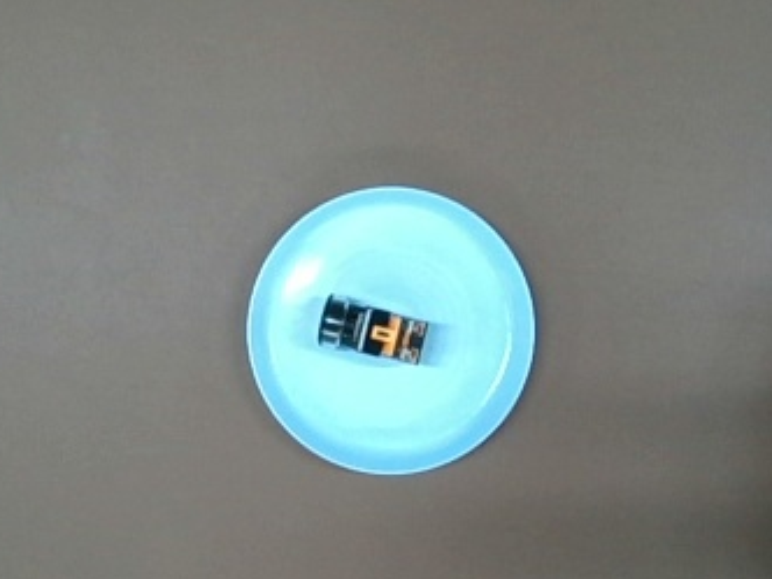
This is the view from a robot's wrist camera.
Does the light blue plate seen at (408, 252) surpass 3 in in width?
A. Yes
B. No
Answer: A. Yes
